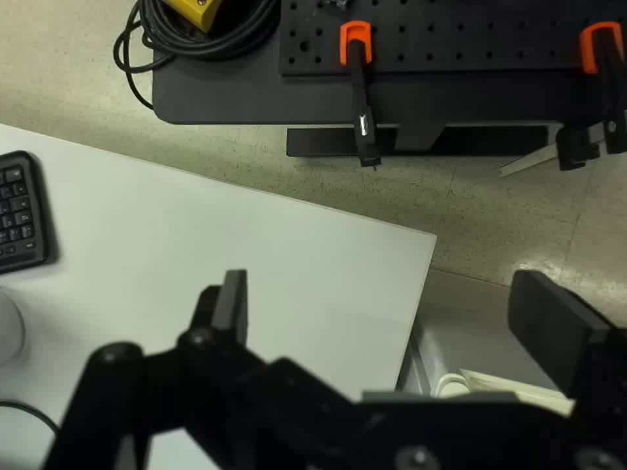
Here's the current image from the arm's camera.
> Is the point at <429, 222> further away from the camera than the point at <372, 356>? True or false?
true
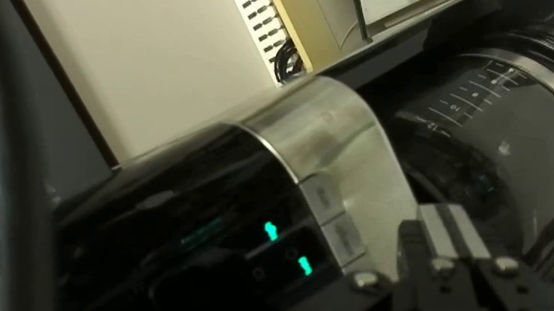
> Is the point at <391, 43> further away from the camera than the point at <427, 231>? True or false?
true
